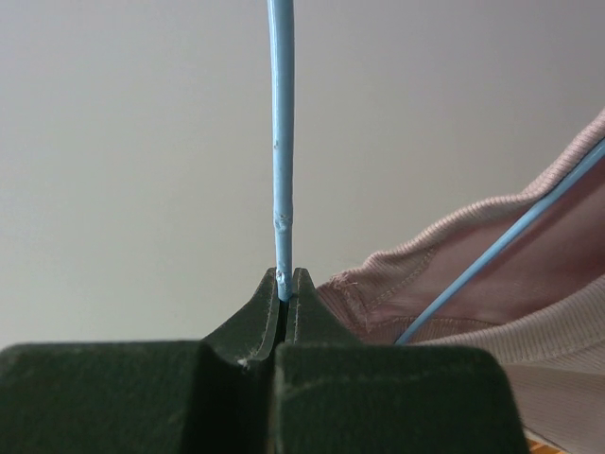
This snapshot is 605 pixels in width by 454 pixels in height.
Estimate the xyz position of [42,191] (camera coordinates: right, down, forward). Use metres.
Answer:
(-0.261, -0.037, 0.364)

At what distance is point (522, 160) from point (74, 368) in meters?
0.382

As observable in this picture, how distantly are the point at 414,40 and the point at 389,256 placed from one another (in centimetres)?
18.4

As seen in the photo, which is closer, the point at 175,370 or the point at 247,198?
the point at 175,370

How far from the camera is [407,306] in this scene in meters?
0.181

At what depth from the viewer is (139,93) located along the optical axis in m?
0.302

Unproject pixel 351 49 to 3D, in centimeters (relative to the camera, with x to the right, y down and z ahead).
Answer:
(3.4, -13.2, 27.1)

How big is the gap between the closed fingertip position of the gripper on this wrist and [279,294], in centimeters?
3.6

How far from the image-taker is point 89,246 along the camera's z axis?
0.402 metres

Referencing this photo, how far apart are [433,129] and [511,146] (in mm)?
77

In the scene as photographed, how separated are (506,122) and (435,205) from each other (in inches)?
3.80

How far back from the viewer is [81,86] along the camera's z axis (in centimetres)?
30.6

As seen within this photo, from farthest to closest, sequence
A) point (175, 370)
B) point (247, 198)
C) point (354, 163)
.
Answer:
1. point (247, 198)
2. point (354, 163)
3. point (175, 370)

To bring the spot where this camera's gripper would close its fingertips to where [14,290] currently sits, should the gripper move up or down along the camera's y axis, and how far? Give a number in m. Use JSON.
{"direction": "down", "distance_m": 0.056}

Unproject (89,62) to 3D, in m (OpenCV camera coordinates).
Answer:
(-0.172, -0.133, 0.293)

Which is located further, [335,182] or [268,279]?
[335,182]

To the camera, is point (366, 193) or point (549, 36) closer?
point (549, 36)

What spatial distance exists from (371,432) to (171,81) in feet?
1.036

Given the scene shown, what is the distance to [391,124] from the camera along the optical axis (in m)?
0.310

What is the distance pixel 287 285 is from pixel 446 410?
91 millimetres

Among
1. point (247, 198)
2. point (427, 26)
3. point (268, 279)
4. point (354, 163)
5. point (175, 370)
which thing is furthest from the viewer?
point (247, 198)

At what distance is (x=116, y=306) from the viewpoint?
0.468m

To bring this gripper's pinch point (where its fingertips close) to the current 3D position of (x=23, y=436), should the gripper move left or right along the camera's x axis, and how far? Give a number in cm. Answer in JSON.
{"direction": "left", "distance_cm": 1.7}

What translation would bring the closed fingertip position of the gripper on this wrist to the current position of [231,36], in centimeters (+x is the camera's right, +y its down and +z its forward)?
(-4.8, -16.0, 12.0)

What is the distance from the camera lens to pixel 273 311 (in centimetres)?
9.9

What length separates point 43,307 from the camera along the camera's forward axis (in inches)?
18.40

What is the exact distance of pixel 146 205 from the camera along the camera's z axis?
1.211 feet
